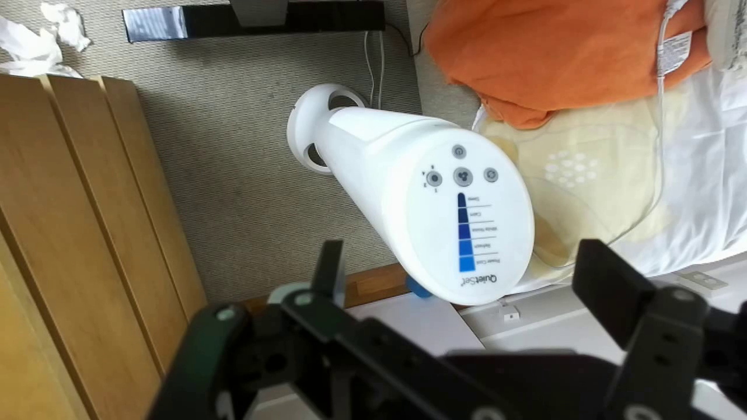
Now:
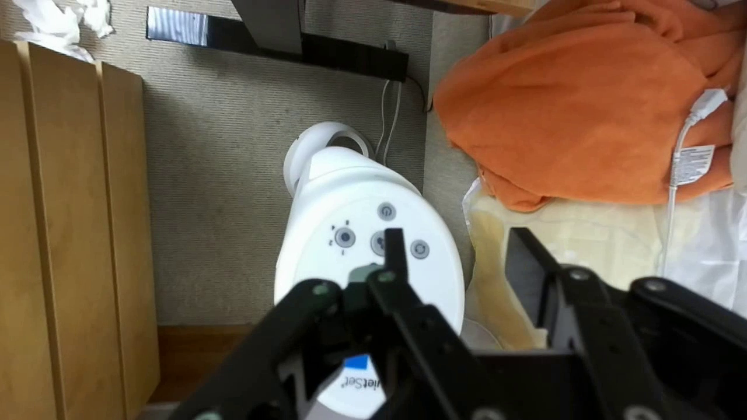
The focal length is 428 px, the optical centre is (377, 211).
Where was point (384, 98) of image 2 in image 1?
[367, 50]
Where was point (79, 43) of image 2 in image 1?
[62, 62]
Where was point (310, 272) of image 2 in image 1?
[416, 211]
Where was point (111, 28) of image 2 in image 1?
[87, 39]
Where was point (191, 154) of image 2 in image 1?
[198, 146]
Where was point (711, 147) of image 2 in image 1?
[688, 33]
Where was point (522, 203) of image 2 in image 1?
[529, 122]
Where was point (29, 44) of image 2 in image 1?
[46, 76]
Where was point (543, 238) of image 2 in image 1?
[552, 148]
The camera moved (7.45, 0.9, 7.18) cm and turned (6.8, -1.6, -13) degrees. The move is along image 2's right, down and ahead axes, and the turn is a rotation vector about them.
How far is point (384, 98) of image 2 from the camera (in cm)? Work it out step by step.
In image 1: (367, 50)
Lens distortion: small
Without the rotation = (367, 50) rotated by (-6.8, 1.6, 13) degrees = (409, 108)
Shift in x = 409 - 384 = 25 px
Pixels from centre = 409 - 377 = 32 px
Depth = (focal length * move right - pixels from centre * move ahead) / shift = (428 * 7.45 - 32 * 7.18) / 25 = (3188.6 - 229.76) / 25 = 2958.84 / 25 = 118.4 cm
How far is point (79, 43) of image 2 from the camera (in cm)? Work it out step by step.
In image 1: (62, 62)
Lens distortion: small
Without the rotation = (62, 62) rotated by (-6.8, 1.6, 13) degrees = (126, 58)
Shift in x = 126 - 79 = 47 px
Pixels from centre = 126 - 377 = -251 px
Depth = (focal length * move right - pixels from centre * move ahead) / shift = (428 * 7.45 - (-251) * 7.18) / 47 = (3188.6 - (-1802.18)) / 47 = 4990.78 / 47 = 106.2 cm
